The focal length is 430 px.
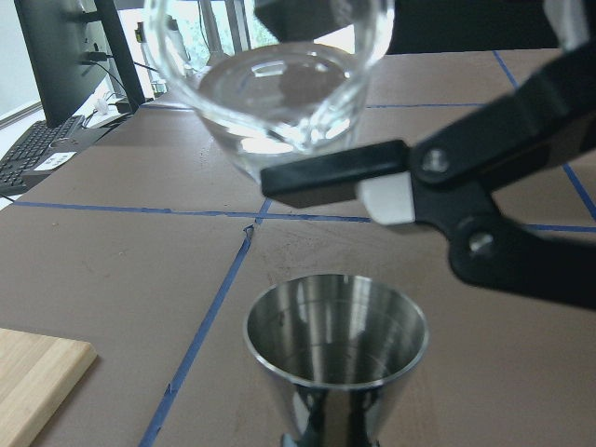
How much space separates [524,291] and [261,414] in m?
0.289

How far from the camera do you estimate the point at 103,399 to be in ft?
1.169

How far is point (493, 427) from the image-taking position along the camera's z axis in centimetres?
30.7

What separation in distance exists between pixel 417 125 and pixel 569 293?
28.45 inches

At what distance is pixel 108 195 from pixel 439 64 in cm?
82.3

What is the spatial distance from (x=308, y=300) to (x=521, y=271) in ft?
0.421

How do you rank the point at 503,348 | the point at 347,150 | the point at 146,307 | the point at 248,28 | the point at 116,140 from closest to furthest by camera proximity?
the point at 347,150, the point at 248,28, the point at 503,348, the point at 146,307, the point at 116,140

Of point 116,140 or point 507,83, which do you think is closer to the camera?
point 116,140

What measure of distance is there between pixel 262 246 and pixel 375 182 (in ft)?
1.347

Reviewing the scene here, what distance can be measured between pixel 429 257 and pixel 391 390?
12.75 inches

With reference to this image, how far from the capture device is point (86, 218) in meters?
0.604

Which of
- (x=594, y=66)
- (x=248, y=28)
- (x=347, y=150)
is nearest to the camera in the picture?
(x=594, y=66)

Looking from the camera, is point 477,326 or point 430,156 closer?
point 430,156

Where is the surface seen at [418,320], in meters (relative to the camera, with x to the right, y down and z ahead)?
(0.050, 0.039, 0.180)

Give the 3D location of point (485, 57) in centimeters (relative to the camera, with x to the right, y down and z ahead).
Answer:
(46.3, -41.8, 107.0)

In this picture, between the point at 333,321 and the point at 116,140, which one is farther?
the point at 116,140

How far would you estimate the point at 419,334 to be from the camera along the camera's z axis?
0.577 ft

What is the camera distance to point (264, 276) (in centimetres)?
46.7

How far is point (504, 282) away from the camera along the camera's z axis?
8.8 cm

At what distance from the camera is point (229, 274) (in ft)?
1.558

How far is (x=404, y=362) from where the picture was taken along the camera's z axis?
0.183 m

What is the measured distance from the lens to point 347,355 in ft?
0.700

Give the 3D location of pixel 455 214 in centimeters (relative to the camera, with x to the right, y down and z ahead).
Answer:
(3.4, -0.2, 9.5)
